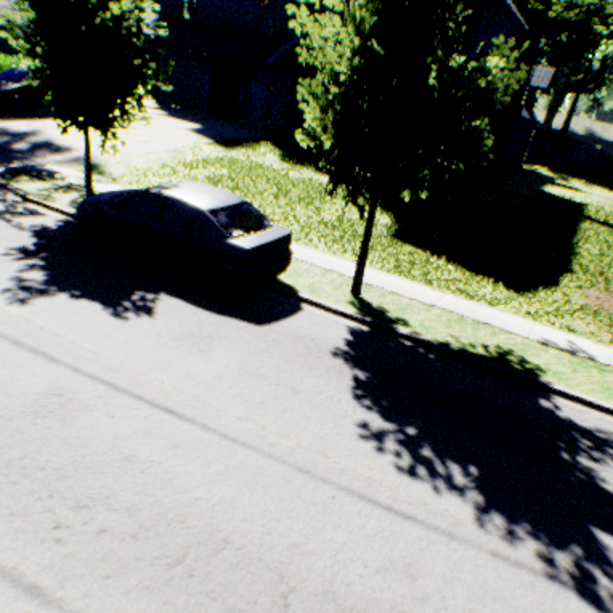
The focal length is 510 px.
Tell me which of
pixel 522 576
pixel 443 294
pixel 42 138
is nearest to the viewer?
pixel 522 576

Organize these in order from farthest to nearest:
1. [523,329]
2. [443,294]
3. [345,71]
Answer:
[443,294]
[523,329]
[345,71]

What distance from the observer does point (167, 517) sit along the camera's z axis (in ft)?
16.8

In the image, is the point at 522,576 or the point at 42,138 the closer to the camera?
the point at 522,576

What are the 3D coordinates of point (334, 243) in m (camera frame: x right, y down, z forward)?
(0.89, -1.74, 15.55)

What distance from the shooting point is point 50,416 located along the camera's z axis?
6.38 meters

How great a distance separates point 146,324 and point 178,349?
0.97 metres

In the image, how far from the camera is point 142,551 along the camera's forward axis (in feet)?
15.4

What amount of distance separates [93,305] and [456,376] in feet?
21.4

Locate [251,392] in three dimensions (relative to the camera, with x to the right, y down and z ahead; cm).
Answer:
(-79, 130, 752)

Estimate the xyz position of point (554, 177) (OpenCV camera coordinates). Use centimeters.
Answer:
(1985, -998, 4139)

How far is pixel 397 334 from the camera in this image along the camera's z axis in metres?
10.3

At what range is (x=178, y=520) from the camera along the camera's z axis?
5.08 m

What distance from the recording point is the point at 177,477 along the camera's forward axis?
567 cm

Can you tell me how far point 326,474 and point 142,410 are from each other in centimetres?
257

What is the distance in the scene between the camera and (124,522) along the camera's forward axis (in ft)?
16.4

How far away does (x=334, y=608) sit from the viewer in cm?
432

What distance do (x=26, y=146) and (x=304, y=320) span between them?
15.2 meters

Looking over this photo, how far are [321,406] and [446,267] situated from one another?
8845mm

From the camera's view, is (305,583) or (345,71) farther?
(345,71)

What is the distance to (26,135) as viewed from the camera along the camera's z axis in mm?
21738

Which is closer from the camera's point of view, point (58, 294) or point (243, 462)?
point (243, 462)

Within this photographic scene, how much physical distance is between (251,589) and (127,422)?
9.47 ft
